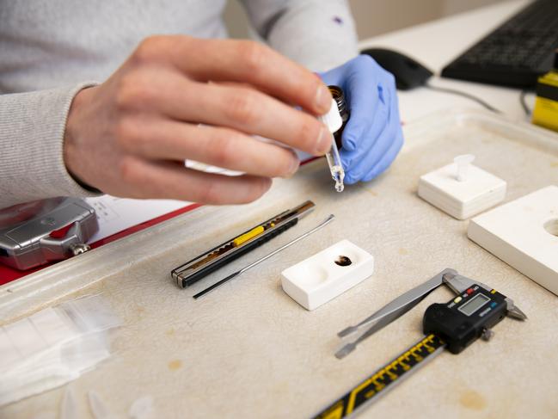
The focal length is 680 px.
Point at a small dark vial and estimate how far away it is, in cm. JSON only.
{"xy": [341, 111], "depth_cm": 49.2}
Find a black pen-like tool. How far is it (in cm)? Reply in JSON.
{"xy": [264, 257], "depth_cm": 46.6}
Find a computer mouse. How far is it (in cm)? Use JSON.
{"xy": [401, 67], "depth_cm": 71.1}
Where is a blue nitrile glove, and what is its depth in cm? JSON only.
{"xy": [368, 117], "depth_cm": 51.9}
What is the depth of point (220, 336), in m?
0.41
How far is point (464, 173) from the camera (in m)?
0.50
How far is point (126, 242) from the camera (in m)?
0.47
